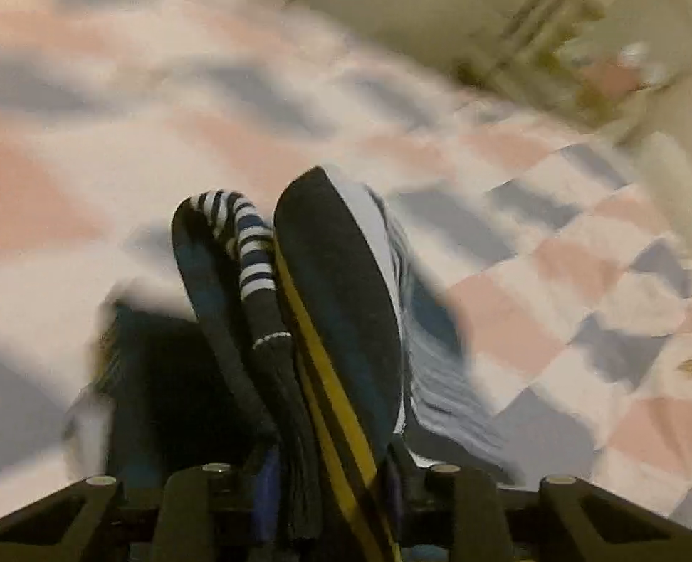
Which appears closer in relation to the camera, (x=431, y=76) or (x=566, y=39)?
(x=431, y=76)

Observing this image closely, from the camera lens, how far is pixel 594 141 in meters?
0.973

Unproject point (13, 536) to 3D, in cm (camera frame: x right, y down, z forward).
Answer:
(-5.5, 4.1, 6.7)

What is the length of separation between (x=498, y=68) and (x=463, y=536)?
67.56 inches

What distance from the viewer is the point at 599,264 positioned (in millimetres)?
723

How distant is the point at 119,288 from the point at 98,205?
0.066m

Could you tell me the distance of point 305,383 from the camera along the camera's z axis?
4.60 inches

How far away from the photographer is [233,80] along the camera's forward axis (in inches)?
20.35

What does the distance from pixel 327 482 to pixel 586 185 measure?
0.872 meters

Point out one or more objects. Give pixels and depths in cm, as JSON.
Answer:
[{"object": "striped garment", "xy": [322, 303], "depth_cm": 11.9}]

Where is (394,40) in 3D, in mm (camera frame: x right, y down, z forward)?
(181, -902, 1838)

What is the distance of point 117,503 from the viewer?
8.5 cm

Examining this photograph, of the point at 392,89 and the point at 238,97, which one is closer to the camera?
the point at 238,97

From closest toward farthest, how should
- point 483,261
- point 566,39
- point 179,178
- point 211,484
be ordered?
point 211,484
point 179,178
point 483,261
point 566,39

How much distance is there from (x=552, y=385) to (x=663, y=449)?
0.636 feet

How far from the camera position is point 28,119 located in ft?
1.010

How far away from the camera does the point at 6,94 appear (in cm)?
31.1

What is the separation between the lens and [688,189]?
114.1 cm
